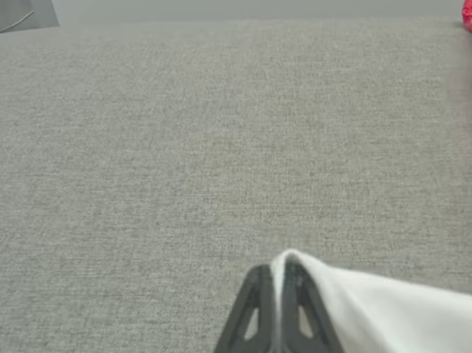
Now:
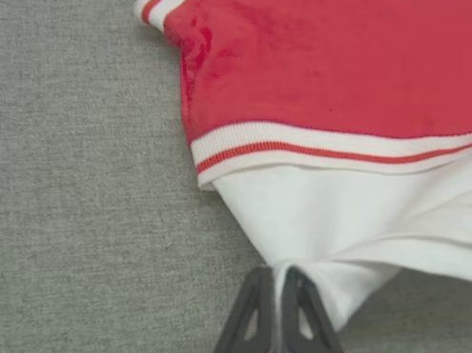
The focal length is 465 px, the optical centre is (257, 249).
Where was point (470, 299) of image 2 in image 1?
out of view
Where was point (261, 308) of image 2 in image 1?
on the gripper
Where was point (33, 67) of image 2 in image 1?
out of view
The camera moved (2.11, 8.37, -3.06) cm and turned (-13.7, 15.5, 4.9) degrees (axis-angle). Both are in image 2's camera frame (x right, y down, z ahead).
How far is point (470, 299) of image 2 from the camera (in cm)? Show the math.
Match in image 1: out of view, so can't triangulate
Depth by eye ≈ 16.2 cm
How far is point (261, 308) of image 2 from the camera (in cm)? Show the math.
Match in image 1: it moves with the camera, so can't triangulate
Depth by eye ≈ 9.0 cm
